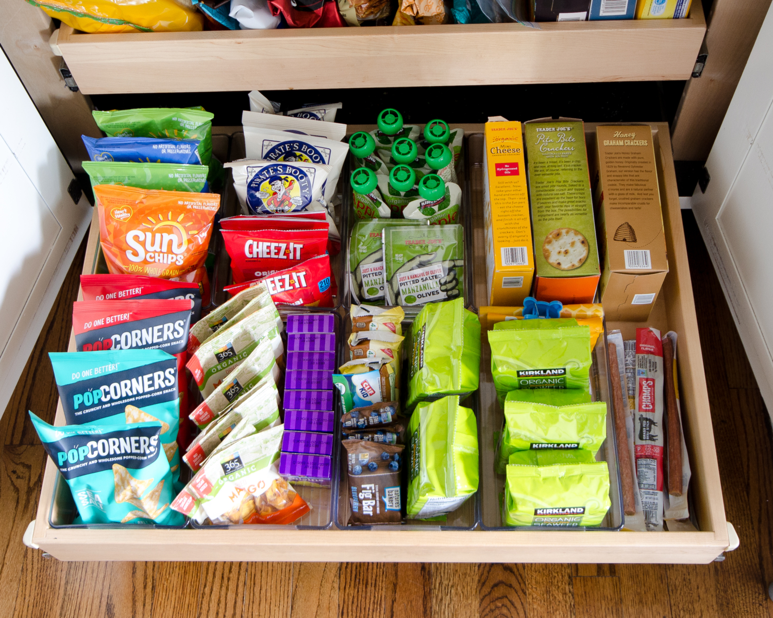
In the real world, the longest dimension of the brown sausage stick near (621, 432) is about 18.4 centimeters.
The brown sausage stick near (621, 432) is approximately 1.3 centimeters in width.
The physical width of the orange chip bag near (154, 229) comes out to 12.3 centimeters.
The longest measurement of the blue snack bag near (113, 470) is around 18.8 centimeters.
